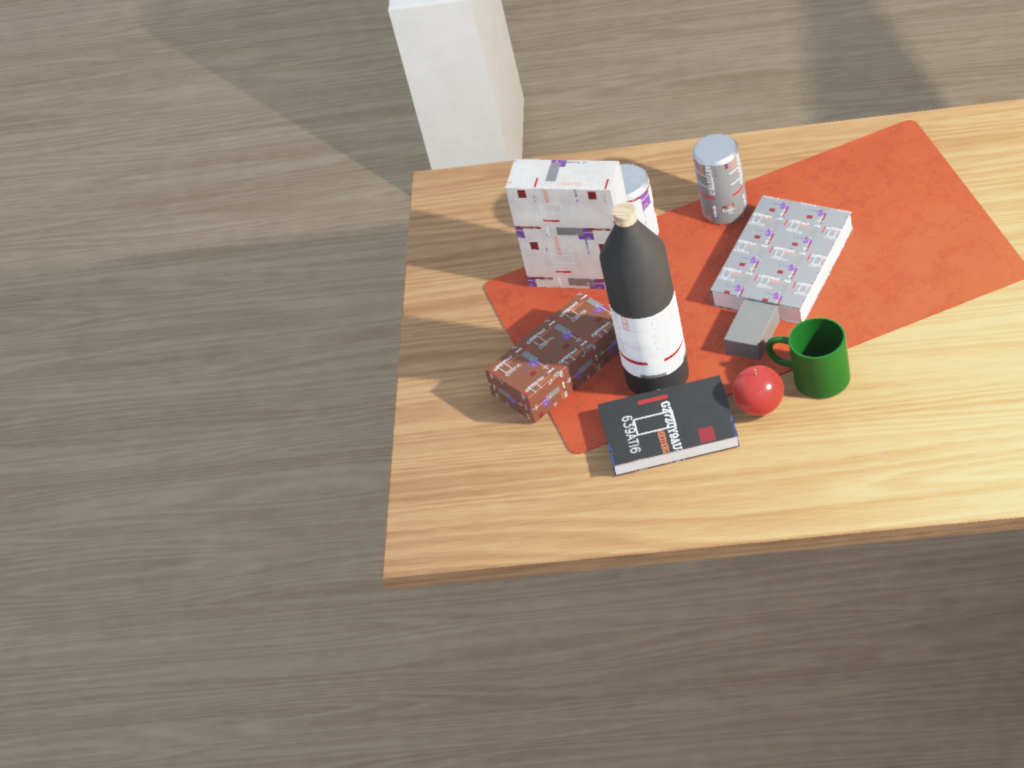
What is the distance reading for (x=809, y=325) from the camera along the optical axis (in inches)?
135.87

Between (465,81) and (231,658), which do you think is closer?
(231,658)

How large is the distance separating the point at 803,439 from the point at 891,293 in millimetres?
284

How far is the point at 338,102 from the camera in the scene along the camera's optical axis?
17.830 ft

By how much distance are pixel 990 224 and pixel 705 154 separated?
410 millimetres

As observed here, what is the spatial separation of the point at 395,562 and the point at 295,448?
1403mm

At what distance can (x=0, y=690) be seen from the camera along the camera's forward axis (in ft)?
14.760

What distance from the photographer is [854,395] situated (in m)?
3.447

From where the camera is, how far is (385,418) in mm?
4780

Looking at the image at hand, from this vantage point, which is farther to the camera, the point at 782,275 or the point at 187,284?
the point at 187,284

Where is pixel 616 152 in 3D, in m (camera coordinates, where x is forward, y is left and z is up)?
(3.865, -0.156, 0.346)

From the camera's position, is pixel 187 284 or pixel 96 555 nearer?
pixel 96 555

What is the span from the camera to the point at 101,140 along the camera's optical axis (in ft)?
18.014

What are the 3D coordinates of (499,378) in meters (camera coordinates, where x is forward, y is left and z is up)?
(3.511, 0.017, 0.007)

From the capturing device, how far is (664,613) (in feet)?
14.276

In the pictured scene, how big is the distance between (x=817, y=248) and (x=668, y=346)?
0.988 feet

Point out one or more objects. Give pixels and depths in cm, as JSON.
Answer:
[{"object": "can", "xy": [720, 179], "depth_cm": 364.5}, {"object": "mug", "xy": [816, 357], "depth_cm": 339.6}]

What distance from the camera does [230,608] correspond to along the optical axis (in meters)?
4.532
